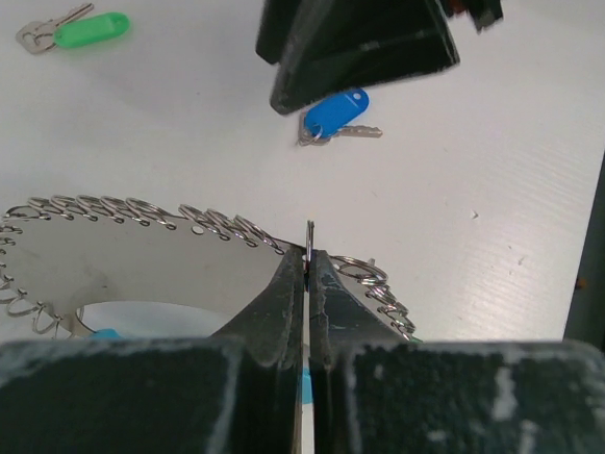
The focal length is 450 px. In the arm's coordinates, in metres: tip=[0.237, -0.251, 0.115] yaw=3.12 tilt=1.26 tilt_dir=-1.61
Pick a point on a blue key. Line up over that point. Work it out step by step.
Blue key: pixel (336, 110)
Spot straight below the gripper: (296, 309)
Gap right in the image ≈ 0.022 m
Gap up in the image ≈ 0.121 m
Image right, in the arm's axes = (cos(yaw), sin(yaw)) = (cos(3.12), sin(3.12)) = (-1.000, 0.022)
Image up, in the arm's axes = (-sin(yaw), cos(yaw)) = (-0.022, -1.000)
Move = gap right × image right + gap up × image up = 0.022 × (-1.000, 0.022) + 0.121 × (-0.022, -1.000) = (-0.025, -0.121) m
Goal = tip + move = (0.237, -0.251) + (-0.025, -0.121) = (0.212, -0.372) m
Distance to move = √((-0.025)² + (-0.121)²) = 0.124 m
Lined up to begin with (within 0.02 m)? 0.124 ≥ 0.02, so no
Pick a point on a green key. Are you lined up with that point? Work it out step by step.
Green key: pixel (100, 27)
Spot straight below the gripper: (296, 309)
Gap right in the image ≈ -0.133 m
Gap up in the image ≈ 0.179 m
Image right, in the arm's axes = (cos(yaw), sin(yaw)) = (cos(3.12), sin(3.12)) = (-1.000, 0.022)
Image up, in the arm's axes = (-sin(yaw), cos(yaw)) = (-0.022, -1.000)
Move = gap right × image right + gap up × image up = -0.133 × (-1.000, 0.022) + 0.179 × (-0.022, -1.000) = (0.129, -0.182) m
Goal = tip + move = (0.237, -0.251) + (0.129, -0.182) = (0.366, -0.433) m
Distance to move = √(0.129² + (-0.182)²) = 0.223 m
Lined up (within 0.02 m)? 0.223 ≥ 0.02, so no
